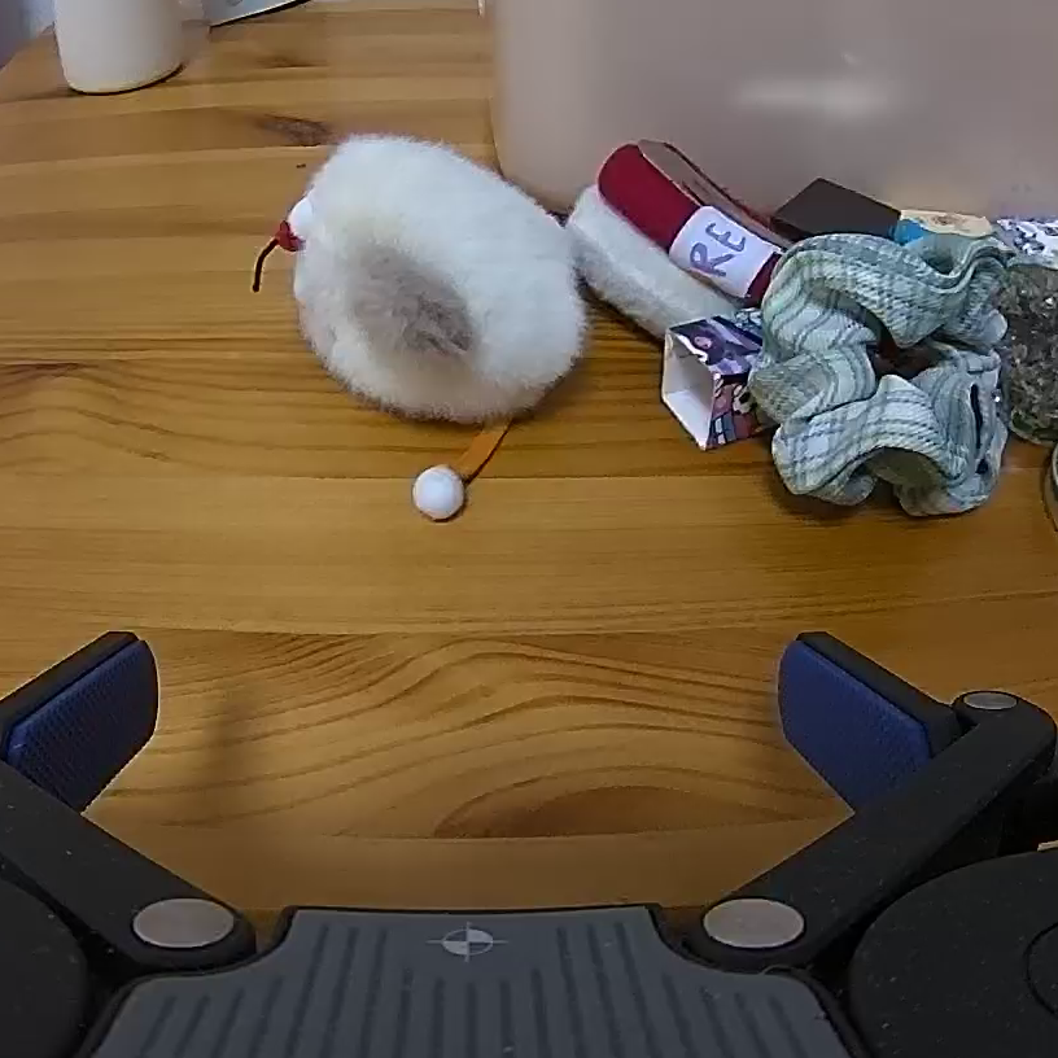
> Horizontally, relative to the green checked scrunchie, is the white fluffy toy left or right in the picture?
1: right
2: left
2
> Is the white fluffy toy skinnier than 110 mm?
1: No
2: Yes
2
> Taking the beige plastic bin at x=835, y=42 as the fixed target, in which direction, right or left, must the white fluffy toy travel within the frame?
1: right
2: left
1
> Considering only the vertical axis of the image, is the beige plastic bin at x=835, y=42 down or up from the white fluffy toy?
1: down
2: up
2
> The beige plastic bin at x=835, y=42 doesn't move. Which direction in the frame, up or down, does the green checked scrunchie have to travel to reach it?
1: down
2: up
2
